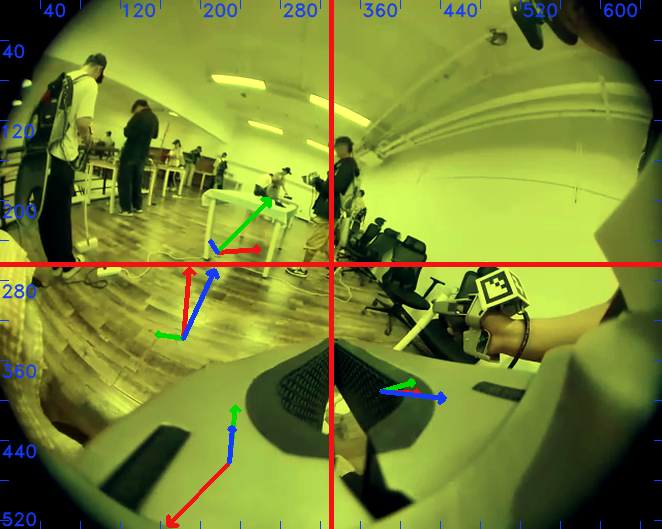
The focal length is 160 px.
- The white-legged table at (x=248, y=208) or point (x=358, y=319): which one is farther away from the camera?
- Point (x=358, y=319)
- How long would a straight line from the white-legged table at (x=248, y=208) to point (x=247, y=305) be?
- 0.90m
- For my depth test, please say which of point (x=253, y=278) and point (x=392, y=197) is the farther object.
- Point (x=392, y=197)
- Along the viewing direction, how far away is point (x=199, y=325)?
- 0.80m
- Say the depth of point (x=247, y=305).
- 1.18m
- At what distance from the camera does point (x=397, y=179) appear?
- 3.41m
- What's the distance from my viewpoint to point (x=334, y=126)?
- 3.92m
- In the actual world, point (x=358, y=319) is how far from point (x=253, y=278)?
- 1.21m
